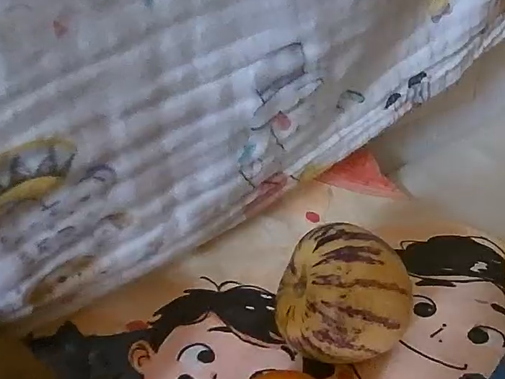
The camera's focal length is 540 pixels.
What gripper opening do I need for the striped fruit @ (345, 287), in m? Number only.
0.050
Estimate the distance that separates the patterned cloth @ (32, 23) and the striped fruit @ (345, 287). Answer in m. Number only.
0.129
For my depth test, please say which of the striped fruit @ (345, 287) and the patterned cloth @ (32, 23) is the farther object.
striped fruit
